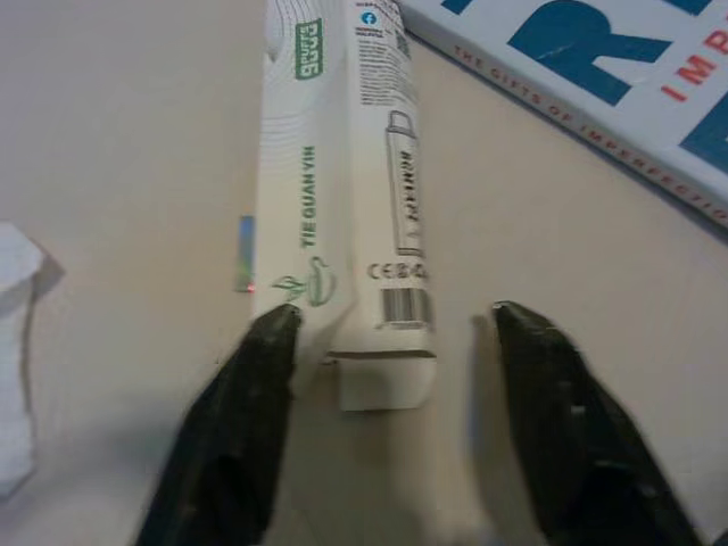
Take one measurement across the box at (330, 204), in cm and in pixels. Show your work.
Physical size: about 4.3 cm
Edge pixels: (256, 210), (418, 198)
Size in the image = sqrt((418 - 256)^2 + (210 - 198)^2) = 162 px
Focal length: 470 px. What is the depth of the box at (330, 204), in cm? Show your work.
Distance from the camera = focal length * physical size / size in the image = 470 * 4.3 / 162 = 12.5 cm
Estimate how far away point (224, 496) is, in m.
0.068
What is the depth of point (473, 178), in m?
0.129
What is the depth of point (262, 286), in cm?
11.6
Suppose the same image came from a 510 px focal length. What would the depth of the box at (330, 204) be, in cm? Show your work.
Distance from the camera = focal length * physical size / size in the image = 510 * 4.3 / 162 = 13.5 cm
